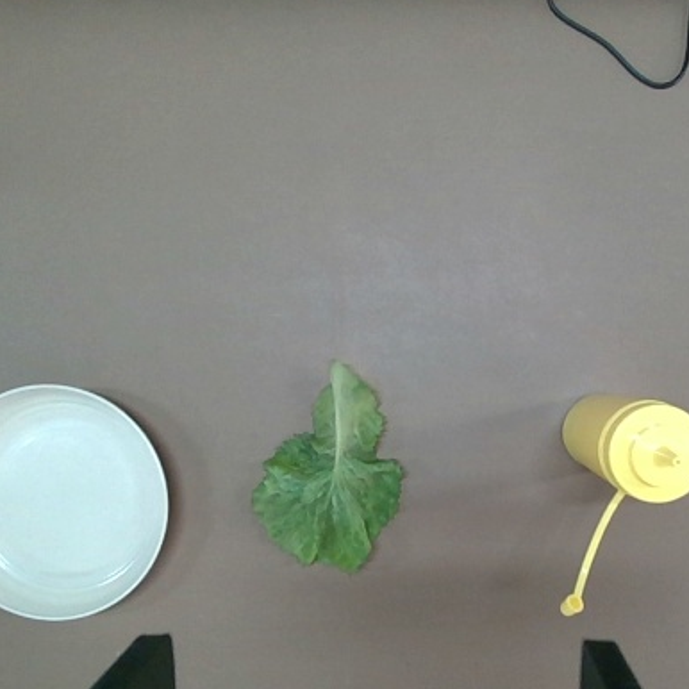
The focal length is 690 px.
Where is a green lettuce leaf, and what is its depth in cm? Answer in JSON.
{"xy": [327, 497], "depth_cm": 58.2}
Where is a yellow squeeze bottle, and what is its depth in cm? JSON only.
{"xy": [645, 447], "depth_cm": 41.7}
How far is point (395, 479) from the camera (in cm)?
58.3
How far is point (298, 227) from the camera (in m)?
0.582
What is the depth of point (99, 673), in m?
0.602
